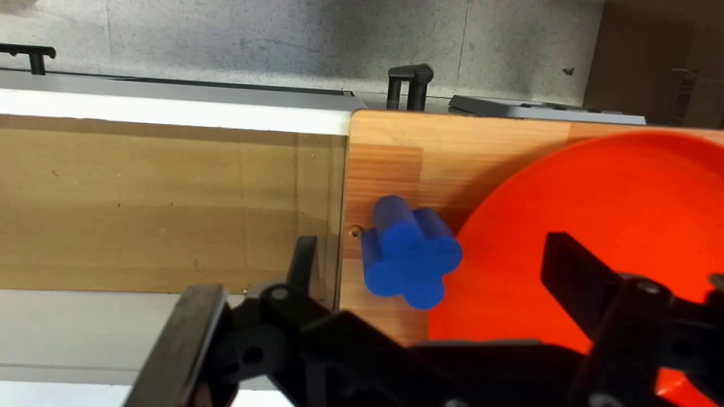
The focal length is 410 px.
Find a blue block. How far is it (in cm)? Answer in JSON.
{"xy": [410, 247], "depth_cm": 18.4}
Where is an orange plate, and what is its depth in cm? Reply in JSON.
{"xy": [626, 190], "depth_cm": 22.3}
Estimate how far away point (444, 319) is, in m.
0.23
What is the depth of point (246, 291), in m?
0.34
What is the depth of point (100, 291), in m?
0.34
